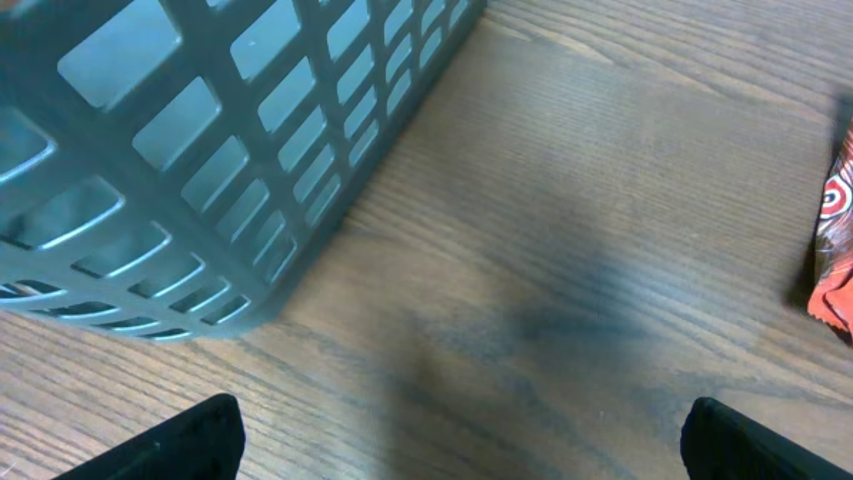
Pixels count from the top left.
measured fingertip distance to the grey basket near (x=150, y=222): 0.09 m.
